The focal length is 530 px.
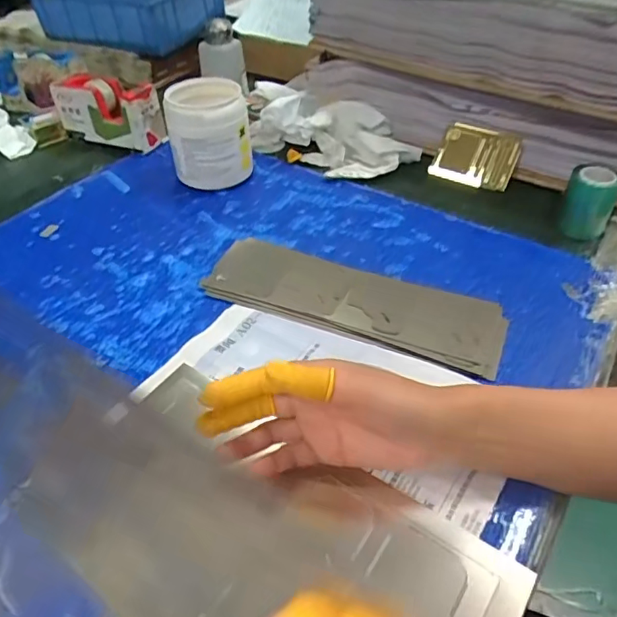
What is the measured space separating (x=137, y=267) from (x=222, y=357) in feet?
0.529

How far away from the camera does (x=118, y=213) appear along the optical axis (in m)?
0.613

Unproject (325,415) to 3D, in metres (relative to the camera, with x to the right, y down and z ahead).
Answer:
(0.011, 0.072, 0.358)

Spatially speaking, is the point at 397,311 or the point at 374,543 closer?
the point at 374,543

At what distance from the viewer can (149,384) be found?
17.08 inches

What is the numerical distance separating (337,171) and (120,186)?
0.268 meters

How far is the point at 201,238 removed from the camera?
57.5 cm

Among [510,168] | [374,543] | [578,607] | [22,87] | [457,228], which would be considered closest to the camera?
[374,543]

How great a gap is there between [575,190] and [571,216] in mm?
28

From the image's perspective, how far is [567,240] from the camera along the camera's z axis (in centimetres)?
57.4

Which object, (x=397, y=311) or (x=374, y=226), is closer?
(x=397, y=311)

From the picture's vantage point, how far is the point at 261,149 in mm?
727

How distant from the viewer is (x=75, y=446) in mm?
394

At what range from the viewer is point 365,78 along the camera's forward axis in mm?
672

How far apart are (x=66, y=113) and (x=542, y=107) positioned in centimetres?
60.3

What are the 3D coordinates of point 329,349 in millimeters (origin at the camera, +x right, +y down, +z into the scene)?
(18, 36, 459)

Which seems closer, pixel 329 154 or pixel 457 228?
pixel 457 228

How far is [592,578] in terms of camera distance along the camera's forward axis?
1049mm

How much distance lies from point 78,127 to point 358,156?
0.387m

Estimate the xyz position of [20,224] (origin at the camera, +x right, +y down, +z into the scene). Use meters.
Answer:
(-0.330, -0.096, 0.605)

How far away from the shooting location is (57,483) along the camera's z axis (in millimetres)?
371

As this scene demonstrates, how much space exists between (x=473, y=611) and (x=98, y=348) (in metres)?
0.352

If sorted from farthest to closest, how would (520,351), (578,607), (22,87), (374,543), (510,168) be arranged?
(578,607) → (22,87) → (510,168) → (520,351) → (374,543)
